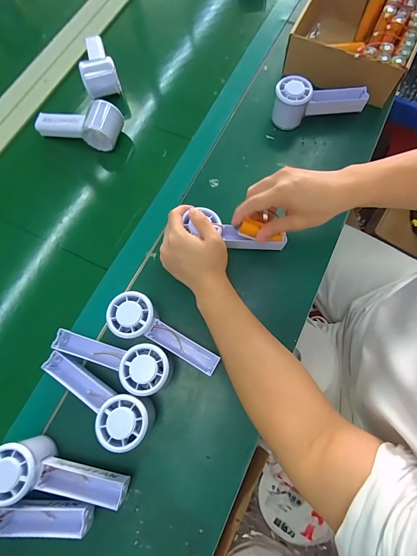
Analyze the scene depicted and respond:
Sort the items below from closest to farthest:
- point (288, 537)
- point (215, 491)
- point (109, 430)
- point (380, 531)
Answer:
point (380, 531), point (109, 430), point (215, 491), point (288, 537)

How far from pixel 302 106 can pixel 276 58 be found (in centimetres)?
21.0

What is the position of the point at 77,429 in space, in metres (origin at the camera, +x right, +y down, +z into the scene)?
(-0.179, 0.206, 0.397)

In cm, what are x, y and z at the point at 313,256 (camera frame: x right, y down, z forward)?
(16.6, -3.5, 46.1)

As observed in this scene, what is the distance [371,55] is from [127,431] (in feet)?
2.103

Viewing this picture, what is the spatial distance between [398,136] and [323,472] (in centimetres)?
114.4

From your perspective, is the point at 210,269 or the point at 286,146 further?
the point at 286,146

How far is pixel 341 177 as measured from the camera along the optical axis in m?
0.344

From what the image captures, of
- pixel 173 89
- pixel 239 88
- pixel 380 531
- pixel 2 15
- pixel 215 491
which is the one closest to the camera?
pixel 380 531

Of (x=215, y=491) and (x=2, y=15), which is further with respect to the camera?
(x=2, y=15)

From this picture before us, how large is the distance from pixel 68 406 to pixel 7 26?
1207mm

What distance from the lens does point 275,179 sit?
0.344m

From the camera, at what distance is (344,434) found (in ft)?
0.915

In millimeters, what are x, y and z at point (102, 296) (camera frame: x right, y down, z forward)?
(-168, 29, 461)

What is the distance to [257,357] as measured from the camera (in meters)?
0.330

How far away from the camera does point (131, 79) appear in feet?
4.797

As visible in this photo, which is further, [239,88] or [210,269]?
[239,88]

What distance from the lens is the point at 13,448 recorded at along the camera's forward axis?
324 mm

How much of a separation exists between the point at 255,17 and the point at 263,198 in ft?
2.208

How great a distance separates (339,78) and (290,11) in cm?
22.2

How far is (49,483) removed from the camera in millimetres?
334

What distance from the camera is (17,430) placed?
405 mm

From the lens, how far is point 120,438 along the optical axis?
12.61 inches
